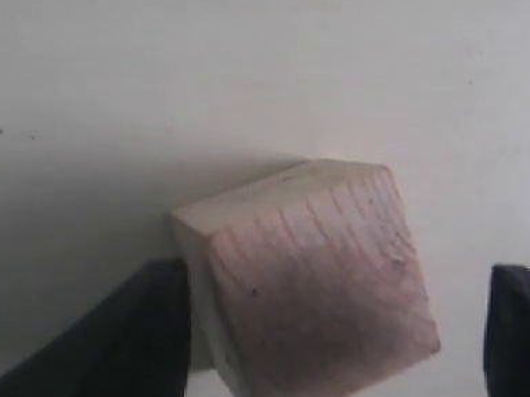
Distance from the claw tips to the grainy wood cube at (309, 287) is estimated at 1 cm.
